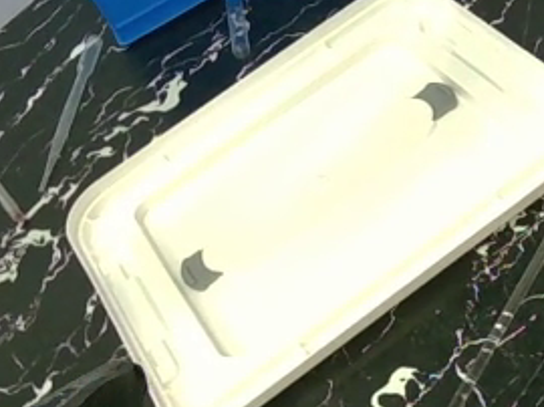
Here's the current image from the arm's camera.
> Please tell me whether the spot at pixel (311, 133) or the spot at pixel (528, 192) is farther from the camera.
The spot at pixel (311, 133) is farther.
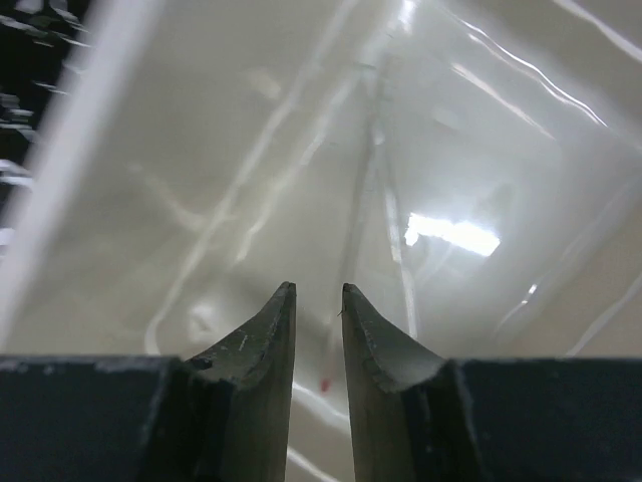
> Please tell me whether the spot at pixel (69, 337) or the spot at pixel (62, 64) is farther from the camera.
The spot at pixel (69, 337) is farther.
